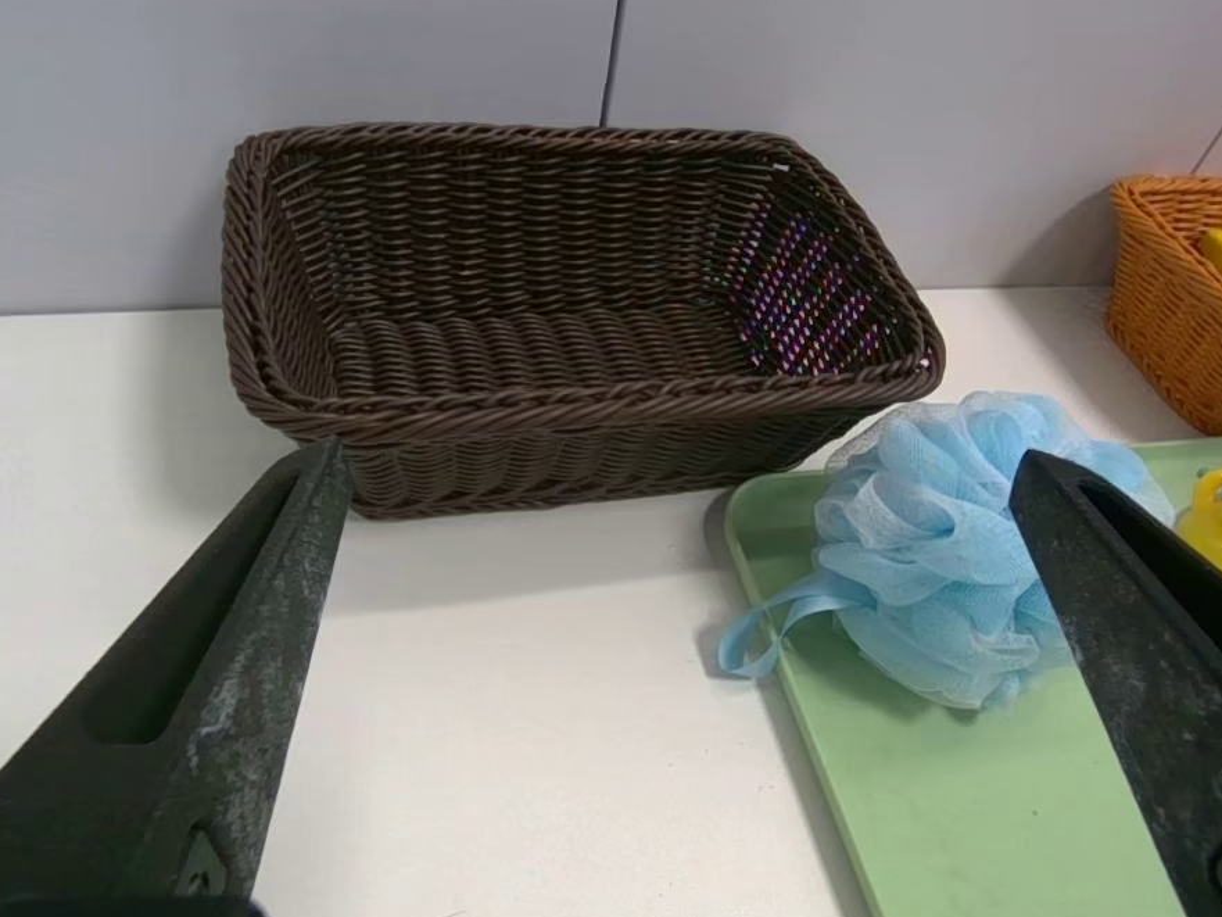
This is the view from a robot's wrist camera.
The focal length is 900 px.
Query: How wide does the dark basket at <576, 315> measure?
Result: About 18.7cm
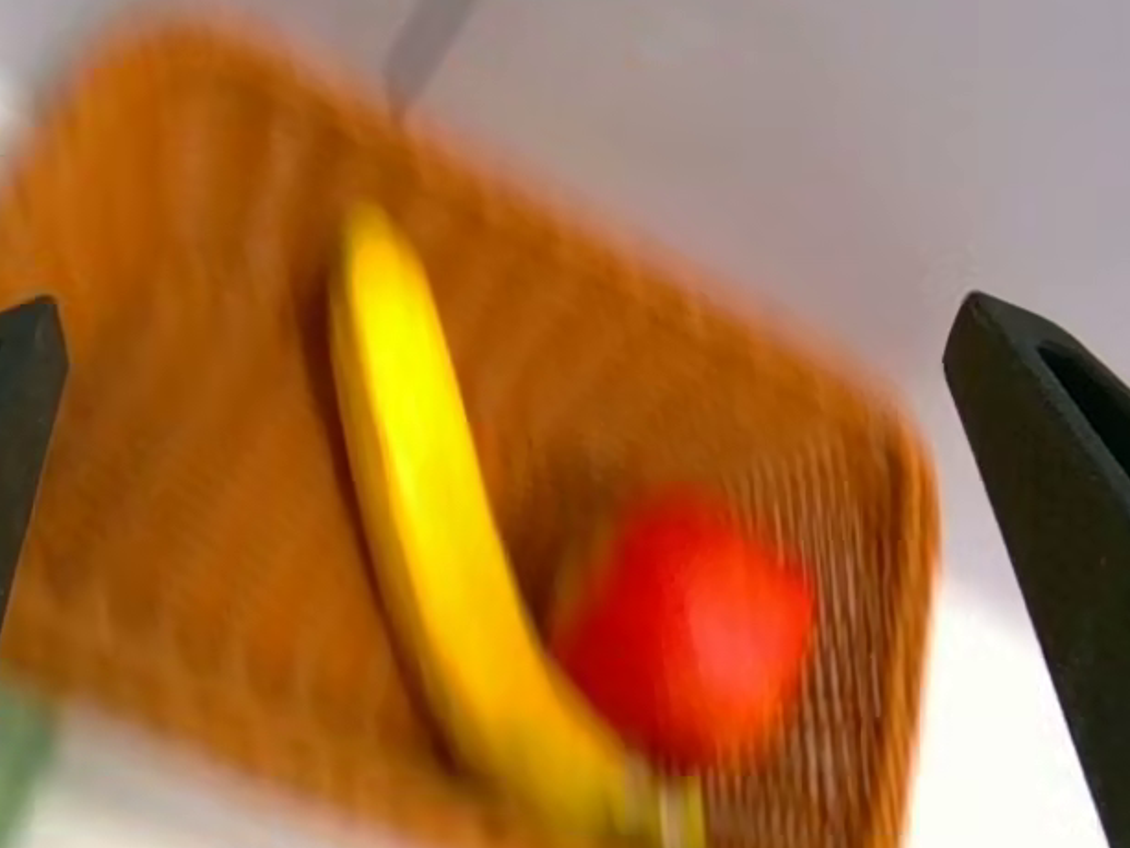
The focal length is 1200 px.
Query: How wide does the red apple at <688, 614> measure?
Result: About 6.5cm
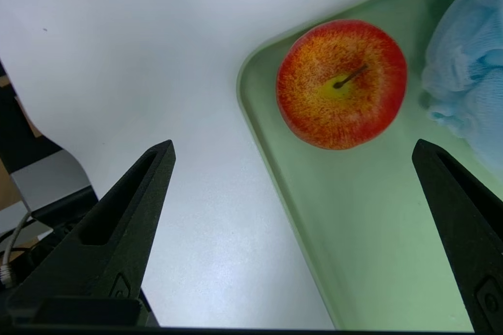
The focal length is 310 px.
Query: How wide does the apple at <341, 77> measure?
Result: About 7.2cm
